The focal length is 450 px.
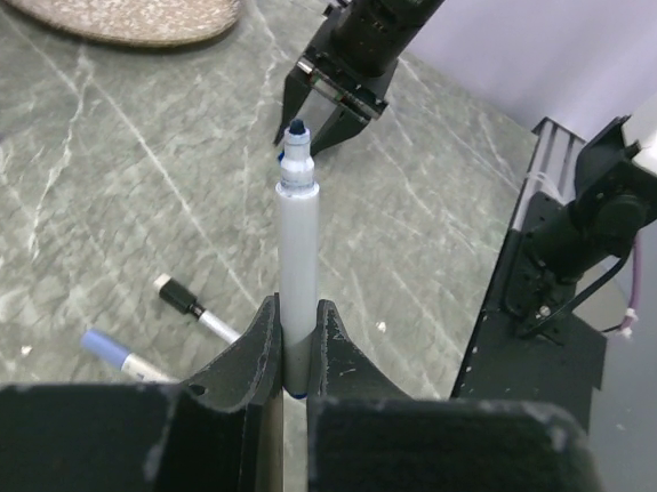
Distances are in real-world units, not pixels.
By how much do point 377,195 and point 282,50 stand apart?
22.7cm

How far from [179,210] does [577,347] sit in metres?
0.377

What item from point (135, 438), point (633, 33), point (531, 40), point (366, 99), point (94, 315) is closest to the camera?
point (135, 438)

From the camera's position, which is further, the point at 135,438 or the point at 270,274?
the point at 270,274

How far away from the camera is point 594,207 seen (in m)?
0.384

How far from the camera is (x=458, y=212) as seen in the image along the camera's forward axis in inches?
18.68

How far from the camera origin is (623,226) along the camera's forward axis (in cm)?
36.8

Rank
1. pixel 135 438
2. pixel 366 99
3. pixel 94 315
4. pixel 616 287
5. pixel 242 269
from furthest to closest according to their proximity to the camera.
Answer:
pixel 616 287, pixel 366 99, pixel 242 269, pixel 94 315, pixel 135 438

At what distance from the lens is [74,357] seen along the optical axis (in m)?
0.269

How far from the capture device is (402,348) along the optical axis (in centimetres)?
35.5

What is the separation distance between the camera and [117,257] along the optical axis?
316 millimetres

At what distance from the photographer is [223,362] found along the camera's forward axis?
89mm

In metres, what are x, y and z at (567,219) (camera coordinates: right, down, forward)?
(0.225, -0.025, 0.422)

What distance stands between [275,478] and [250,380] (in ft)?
0.055

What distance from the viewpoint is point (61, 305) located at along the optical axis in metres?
0.284

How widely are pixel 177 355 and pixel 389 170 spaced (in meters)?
0.288

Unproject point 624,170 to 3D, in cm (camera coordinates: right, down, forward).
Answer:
(23.3, -5.9, 35.3)

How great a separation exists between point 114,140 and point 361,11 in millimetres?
225

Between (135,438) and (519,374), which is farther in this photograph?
(519,374)

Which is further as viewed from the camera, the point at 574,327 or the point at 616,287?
the point at 616,287

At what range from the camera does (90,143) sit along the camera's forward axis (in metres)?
0.365

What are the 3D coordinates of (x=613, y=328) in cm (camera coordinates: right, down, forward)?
(28.6, 8.3, 44.7)

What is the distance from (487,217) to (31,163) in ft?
1.402
